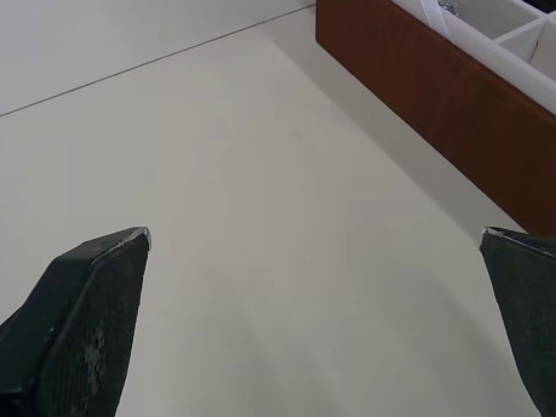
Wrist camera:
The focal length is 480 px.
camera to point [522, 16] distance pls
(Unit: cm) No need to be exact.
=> Around 23cm.
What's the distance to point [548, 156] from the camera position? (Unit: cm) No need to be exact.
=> Around 16cm.
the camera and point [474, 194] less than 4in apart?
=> No.
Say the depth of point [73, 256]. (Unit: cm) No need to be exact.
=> Around 8cm.
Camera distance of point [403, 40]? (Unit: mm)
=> Around 207mm.
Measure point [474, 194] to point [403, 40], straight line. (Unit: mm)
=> Around 73mm.
